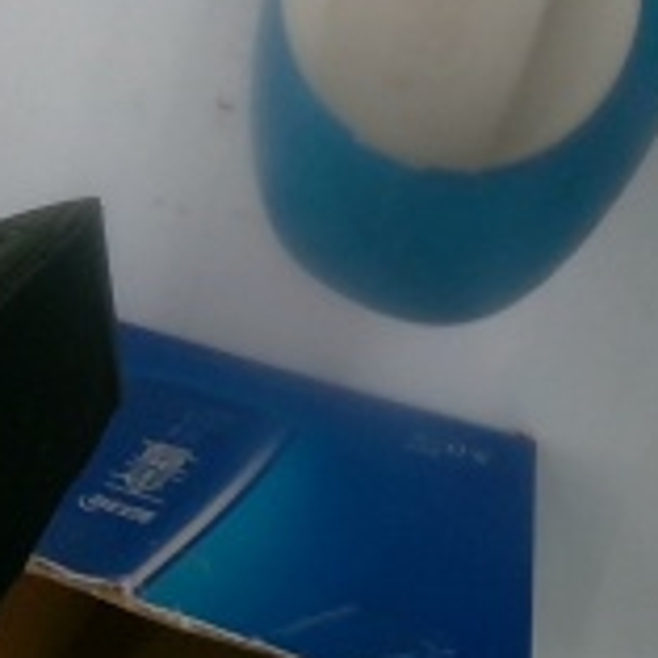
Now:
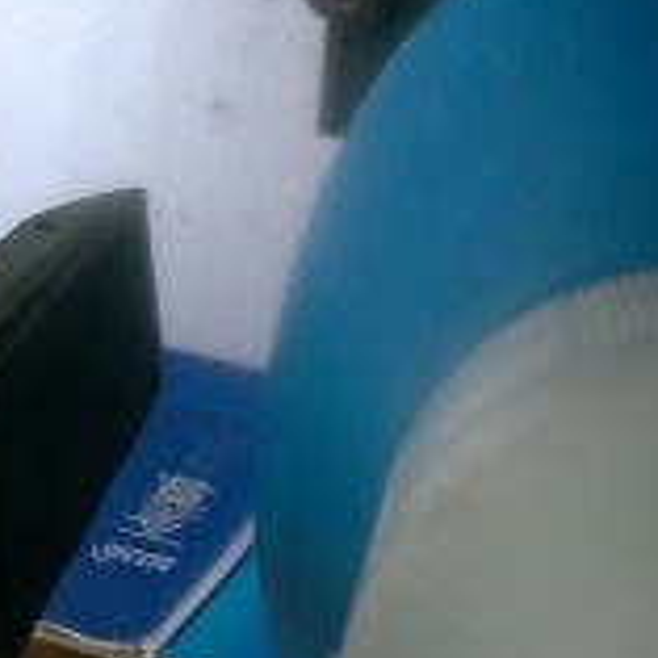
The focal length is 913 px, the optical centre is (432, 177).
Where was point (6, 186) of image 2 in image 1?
[16, 169]
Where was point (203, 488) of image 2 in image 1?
[184, 454]
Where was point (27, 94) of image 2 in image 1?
[42, 83]
